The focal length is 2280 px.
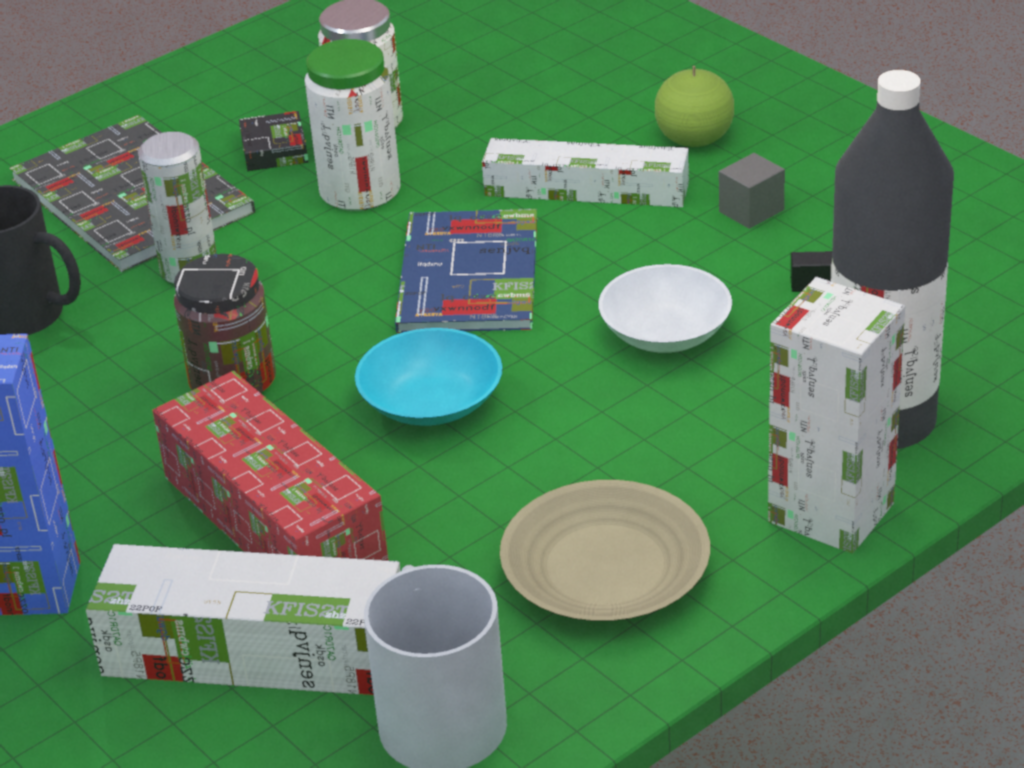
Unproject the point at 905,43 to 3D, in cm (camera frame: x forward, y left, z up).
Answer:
(362.7, -62.7, 54.2)

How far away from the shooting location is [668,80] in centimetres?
216.2

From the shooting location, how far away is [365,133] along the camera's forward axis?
6.807 ft

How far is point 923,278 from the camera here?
171.4 centimetres

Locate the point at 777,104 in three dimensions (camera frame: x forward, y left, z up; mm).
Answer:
(2238, -261, 275)

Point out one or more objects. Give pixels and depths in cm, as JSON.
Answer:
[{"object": "bowl", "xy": [428, 375], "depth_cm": 191.5}, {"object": "book", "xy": [114, 192], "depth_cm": 215.4}]

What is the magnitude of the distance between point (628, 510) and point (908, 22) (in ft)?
6.94

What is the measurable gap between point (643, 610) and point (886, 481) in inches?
8.76

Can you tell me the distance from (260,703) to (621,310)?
20.47 inches

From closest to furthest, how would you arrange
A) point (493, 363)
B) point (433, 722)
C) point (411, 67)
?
point (433, 722)
point (493, 363)
point (411, 67)

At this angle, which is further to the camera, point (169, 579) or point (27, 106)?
point (27, 106)

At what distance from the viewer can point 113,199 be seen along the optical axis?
7.035 ft

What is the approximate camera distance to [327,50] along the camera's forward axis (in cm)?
207.8

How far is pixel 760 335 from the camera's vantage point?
1.94 meters

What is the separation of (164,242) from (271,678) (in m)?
0.53

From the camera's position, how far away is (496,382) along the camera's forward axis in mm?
1857

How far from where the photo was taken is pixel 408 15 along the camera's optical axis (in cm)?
242.6

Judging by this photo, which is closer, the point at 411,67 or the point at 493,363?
the point at 493,363
